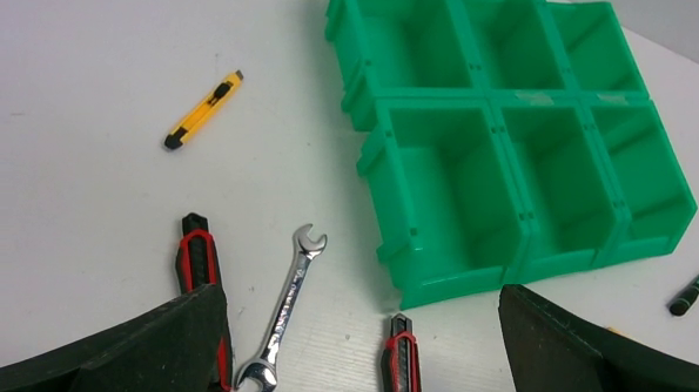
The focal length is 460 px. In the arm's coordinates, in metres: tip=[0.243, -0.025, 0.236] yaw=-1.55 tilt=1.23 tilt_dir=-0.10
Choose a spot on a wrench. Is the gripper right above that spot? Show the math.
Wrench: pixel (260, 369)
Spot straight below the gripper: (269, 357)
Error right in the image ≈ -0.006 m
Error up in the image ≈ -0.010 m
Image right, in the arm's axes = (cos(yaw), sin(yaw)) = (cos(-1.55), sin(-1.55)) = (0.021, -1.000)
Image up, in the arm's axes = (-sin(yaw), cos(yaw)) = (1.000, 0.021)
Move = error right × image right + error up × image up = -0.006 × (0.021, -1.000) + (-0.010) × (1.000, 0.021) = (-0.010, 0.006) m
Goal = tip + move = (0.243, -0.025) + (-0.010, 0.006) = (0.233, -0.019) m
Length of the move = √((-0.010)² + 0.006²) = 0.012 m
Lined up (within 0.02 m)? 0.012 < 0.02, so yes
